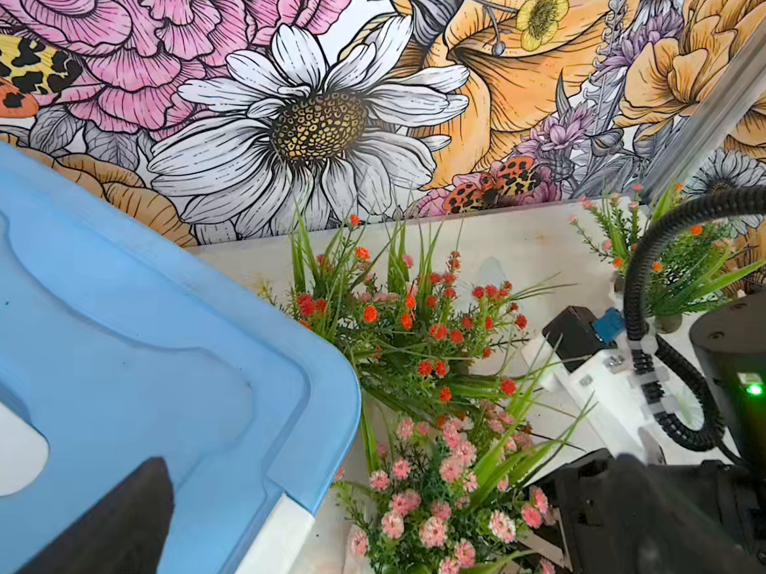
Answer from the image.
Along the direction of approach, how far does the potted gypsophila at 689,281 lie ahead of the tips, in inches? Answer in JSON.
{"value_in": 11.7}
I need to center on the potted gypsophila at 689,281. Shift left or right? Answer in JSON.
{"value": "right"}
